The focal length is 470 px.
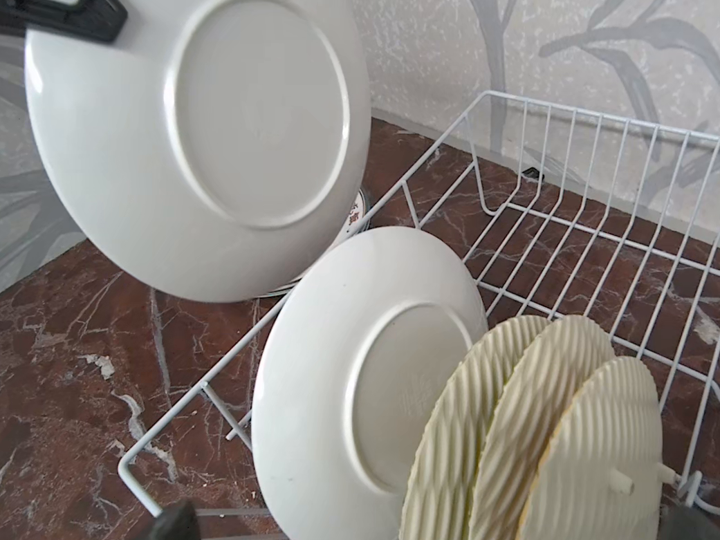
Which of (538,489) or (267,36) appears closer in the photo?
(538,489)

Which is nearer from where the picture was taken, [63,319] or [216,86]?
[216,86]

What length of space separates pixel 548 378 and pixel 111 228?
21.3 centimetres

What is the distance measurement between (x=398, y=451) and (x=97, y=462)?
0.301m

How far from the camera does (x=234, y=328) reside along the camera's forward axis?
1.671 ft

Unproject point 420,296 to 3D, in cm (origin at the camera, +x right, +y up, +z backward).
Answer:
(4.1, -1.6, -30.1)

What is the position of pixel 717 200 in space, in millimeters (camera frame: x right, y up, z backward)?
(374, 68, -438)

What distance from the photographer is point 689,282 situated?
1.336 feet

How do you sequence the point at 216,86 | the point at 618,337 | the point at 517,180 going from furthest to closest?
the point at 517,180, the point at 618,337, the point at 216,86

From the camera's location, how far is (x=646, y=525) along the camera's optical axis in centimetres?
22.6

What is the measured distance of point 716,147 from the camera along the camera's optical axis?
1.367 feet

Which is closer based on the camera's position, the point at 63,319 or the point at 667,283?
the point at 667,283

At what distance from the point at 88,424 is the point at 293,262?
33.6 centimetres

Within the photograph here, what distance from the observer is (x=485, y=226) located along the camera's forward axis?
52.2cm

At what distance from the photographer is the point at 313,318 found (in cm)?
26.4

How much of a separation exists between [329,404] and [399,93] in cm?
56.9

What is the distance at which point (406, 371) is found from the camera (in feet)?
0.953

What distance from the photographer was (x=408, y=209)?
1.869ft

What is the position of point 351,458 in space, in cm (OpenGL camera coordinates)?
(-0.3, -9.8, -26.5)

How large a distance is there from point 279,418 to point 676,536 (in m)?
0.200

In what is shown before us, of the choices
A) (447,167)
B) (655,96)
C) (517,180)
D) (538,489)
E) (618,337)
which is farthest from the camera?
(447,167)

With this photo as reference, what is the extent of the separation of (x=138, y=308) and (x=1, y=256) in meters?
0.263

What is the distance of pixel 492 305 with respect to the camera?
1.450 ft
